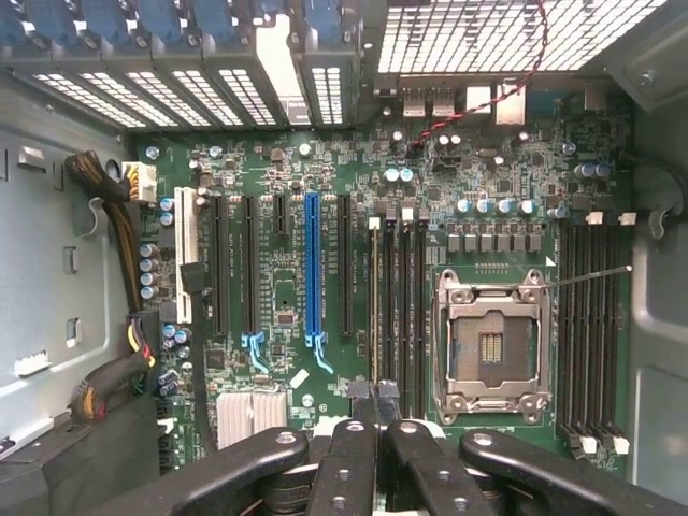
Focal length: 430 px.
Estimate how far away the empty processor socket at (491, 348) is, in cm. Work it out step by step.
Physical size ≈ 8.4 cm
Edges: (491, 284), (491, 412)
Size in pixels = 412 − 284 = 128 px
Depth = focal length × physical size / size in pixels = 430 × 8.4 / 128 = 28.2 cm
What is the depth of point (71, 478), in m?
0.182
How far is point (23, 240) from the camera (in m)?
0.190
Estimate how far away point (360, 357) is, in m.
0.281
